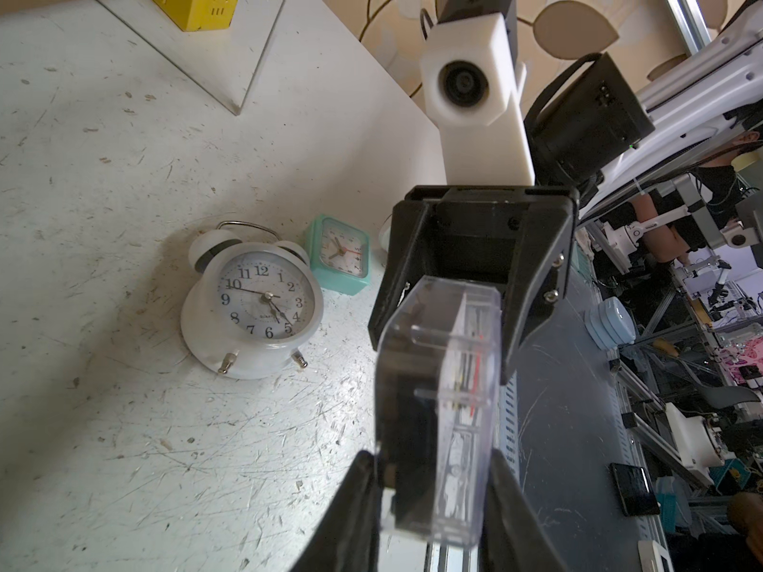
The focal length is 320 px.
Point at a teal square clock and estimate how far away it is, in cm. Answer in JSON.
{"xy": [336, 243], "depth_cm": 30.6}
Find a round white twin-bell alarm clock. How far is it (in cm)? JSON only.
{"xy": [253, 302], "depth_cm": 22.2}
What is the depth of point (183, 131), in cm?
27.7
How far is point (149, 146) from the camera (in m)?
0.253
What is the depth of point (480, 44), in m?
0.131
